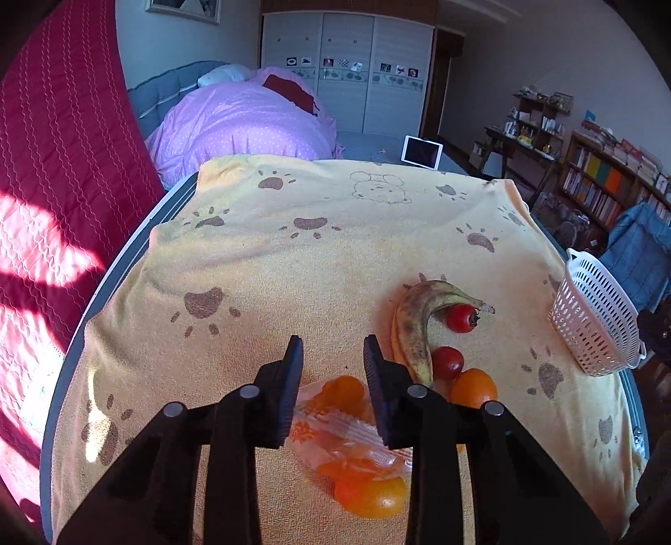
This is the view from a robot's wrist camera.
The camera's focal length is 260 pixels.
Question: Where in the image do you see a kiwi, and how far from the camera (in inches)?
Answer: I can't answer that: there isn't a kiwi in the photo.

Question: distance from camera to the purple duvet? In inches, please. Reply in plain English.
Answer: Looking through the camera, the purple duvet is about 33.7 in away.

Question: Give the depth of pixel column 506, row 145 relative to the camera. In inches, please. Reply in plain English.
Answer: From the lens, pixel column 506, row 145 is about 93.9 in away.

Question: Give the pixel coordinates of a spotted banana.
Answer: column 413, row 331

